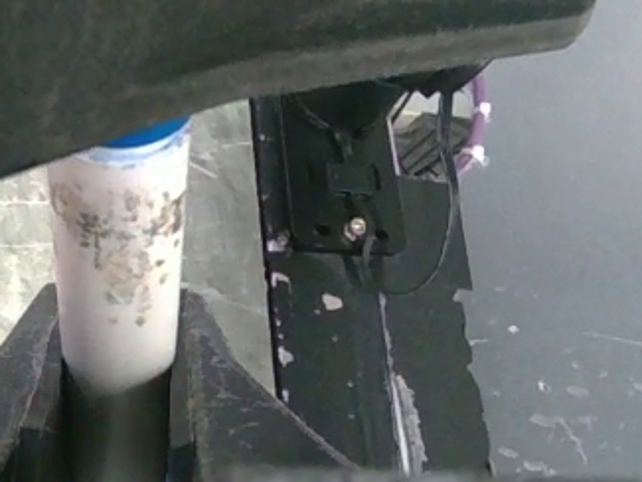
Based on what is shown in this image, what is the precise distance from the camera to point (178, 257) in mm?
102

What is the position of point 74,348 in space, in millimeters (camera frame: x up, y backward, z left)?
(-13, -101, 30)

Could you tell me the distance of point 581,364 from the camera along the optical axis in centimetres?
51.7

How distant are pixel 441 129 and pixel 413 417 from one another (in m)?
0.157

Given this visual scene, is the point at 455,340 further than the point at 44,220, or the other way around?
the point at 455,340

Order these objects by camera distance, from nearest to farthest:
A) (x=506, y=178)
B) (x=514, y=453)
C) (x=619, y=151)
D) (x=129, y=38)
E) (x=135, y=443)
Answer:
(x=129, y=38) < (x=135, y=443) < (x=514, y=453) < (x=506, y=178) < (x=619, y=151)

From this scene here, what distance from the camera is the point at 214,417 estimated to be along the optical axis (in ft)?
0.288

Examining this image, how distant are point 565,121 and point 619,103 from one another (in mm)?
56

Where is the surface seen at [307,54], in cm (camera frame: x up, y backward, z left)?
(1.5, -7.0, 0.1)

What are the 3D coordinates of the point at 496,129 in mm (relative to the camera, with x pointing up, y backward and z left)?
(71, -560, -107)

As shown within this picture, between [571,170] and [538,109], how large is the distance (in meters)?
0.045

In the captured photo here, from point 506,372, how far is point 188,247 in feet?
0.616

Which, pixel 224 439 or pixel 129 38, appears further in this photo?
pixel 224 439

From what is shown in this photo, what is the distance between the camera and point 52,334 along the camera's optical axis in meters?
0.111

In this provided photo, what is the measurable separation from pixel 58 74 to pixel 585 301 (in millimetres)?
519

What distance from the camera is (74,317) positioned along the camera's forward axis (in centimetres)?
10.1

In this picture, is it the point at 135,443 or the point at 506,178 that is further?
the point at 506,178

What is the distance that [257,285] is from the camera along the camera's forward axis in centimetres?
44.4

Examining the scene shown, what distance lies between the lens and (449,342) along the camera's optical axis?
18.87 inches

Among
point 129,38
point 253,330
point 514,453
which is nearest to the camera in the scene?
point 129,38

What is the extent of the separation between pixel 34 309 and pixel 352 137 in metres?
0.382

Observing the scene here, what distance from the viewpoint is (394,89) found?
0.466 m

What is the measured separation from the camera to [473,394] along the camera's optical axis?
1.557 ft
